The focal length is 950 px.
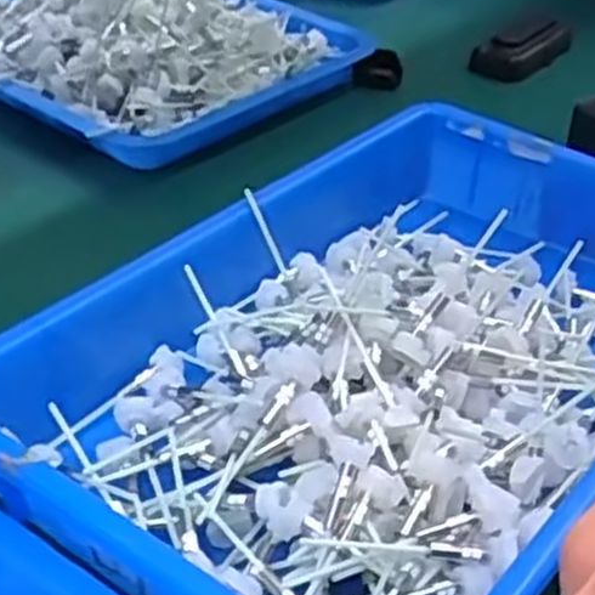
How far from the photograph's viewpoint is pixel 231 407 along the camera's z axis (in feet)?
1.334

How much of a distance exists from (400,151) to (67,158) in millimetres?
229

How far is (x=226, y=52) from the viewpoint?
0.684m

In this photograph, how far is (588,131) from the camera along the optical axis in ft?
1.969

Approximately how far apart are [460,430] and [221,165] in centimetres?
35.0

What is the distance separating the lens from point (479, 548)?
336 millimetres

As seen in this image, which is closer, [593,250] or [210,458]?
[210,458]

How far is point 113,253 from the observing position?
0.635 m

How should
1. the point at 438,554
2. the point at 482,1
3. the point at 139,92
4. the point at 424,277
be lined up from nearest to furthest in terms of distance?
the point at 438,554, the point at 424,277, the point at 139,92, the point at 482,1

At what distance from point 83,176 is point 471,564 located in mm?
413

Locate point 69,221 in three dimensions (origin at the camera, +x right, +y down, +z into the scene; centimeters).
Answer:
(-14.4, -4.7, 62.5)

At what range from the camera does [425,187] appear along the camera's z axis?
601 mm

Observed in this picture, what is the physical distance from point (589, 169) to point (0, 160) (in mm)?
390

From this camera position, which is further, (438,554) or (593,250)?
(593,250)

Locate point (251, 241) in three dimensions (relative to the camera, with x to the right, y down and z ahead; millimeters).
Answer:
(-23, -28, 492)

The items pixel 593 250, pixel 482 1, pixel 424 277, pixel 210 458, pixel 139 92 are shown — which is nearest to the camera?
pixel 210 458

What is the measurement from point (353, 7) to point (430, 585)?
0.704 m

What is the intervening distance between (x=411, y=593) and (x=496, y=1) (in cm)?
75.4

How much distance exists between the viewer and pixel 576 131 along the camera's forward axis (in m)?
0.606

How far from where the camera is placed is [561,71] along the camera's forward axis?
816 millimetres

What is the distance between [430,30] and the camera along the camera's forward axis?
37.93 inches

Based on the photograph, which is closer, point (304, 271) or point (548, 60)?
point (304, 271)

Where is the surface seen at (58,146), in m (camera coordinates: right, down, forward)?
(-0.159, -0.100, 0.665)
